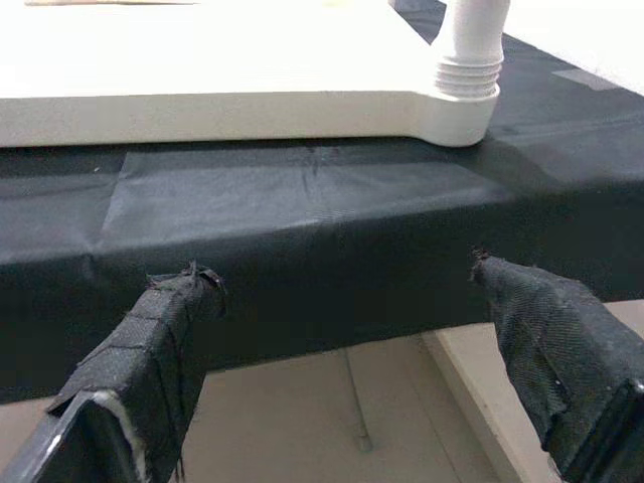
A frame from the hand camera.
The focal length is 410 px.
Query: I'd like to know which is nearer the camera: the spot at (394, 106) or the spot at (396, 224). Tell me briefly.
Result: The spot at (396, 224) sits closer.
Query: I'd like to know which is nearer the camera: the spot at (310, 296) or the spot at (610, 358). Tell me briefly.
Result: The spot at (610, 358) sits closer.
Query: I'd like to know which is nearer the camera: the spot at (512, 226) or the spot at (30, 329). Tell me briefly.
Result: The spot at (30, 329) sits closer.
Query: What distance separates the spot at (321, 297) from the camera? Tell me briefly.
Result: Roughly 9.2 in from the viewpoint.
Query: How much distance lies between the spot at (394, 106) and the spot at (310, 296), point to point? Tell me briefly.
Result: About 5.7 in apart.
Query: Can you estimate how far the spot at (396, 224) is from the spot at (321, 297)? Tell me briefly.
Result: Just about 2.3 in.
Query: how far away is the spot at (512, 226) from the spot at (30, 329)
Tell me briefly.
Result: The distance is about 10.6 in.
